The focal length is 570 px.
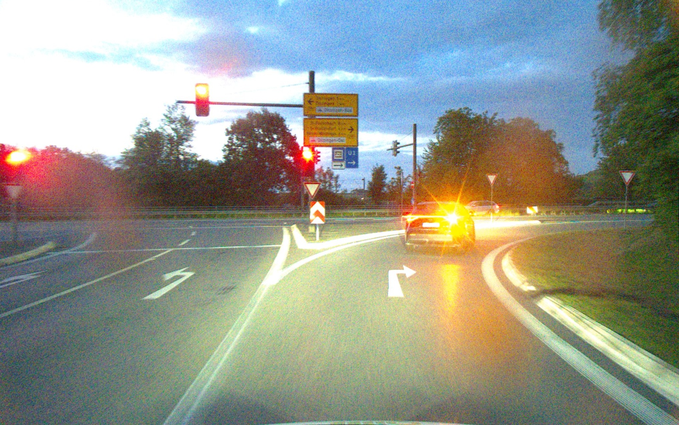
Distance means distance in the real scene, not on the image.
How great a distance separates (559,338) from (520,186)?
236 ft

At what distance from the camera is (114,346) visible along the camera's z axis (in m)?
6.43

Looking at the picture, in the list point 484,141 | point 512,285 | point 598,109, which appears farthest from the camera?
point 484,141

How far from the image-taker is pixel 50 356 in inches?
240

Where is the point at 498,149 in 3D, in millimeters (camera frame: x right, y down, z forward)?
(18988, -7062, 70894)

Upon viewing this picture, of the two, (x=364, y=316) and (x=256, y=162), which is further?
(x=256, y=162)

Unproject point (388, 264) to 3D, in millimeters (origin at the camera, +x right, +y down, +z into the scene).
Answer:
(1133, 1365, 14821)

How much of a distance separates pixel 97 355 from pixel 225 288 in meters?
4.66

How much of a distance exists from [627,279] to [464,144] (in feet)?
197

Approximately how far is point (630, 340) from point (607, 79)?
1252 cm

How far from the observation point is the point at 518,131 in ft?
248

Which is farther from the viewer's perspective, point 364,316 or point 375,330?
point 364,316

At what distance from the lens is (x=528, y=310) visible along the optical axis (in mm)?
8826

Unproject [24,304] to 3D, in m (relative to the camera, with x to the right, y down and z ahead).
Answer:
(-5.40, 1.54, 9.64)

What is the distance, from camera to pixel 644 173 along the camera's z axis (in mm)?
14659

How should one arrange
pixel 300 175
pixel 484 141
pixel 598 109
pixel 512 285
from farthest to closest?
pixel 484 141
pixel 300 175
pixel 598 109
pixel 512 285

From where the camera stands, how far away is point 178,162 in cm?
6287

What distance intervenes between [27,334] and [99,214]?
168 feet

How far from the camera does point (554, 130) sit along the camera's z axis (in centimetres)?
7454

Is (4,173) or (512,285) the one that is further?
(4,173)

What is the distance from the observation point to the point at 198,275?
12961 mm

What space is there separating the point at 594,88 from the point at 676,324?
35.1 ft

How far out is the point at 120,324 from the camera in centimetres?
762
